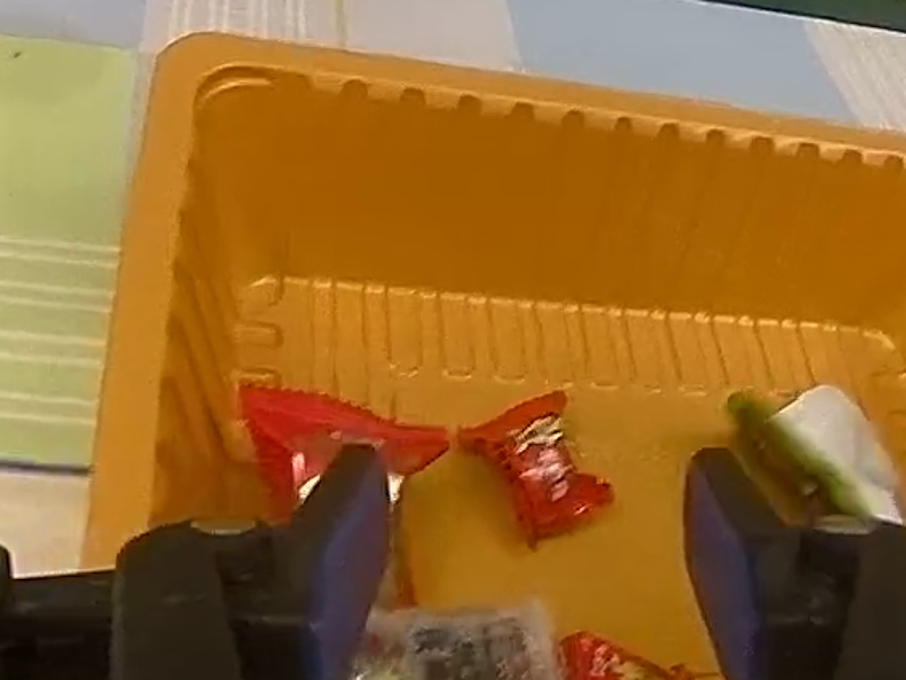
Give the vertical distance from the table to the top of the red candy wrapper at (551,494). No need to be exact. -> approximately 23 millimetres
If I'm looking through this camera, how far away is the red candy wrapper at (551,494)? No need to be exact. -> approximately 298 millimetres
